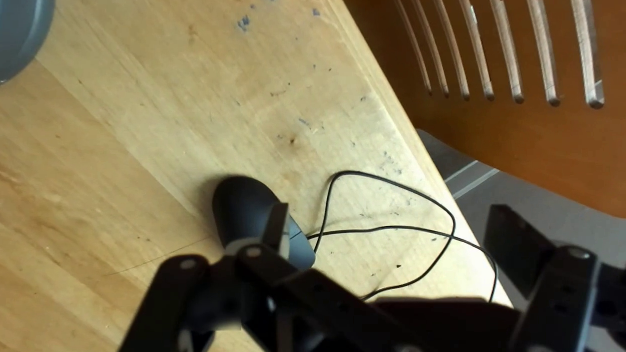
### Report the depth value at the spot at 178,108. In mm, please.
268 millimeters.

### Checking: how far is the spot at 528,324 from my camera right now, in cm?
7.5 centimeters.

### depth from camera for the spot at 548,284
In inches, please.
3.6 inches.

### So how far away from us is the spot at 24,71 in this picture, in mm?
243 millimeters.

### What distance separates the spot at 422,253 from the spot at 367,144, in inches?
5.3 inches.

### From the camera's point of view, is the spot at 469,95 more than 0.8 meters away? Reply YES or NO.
NO.

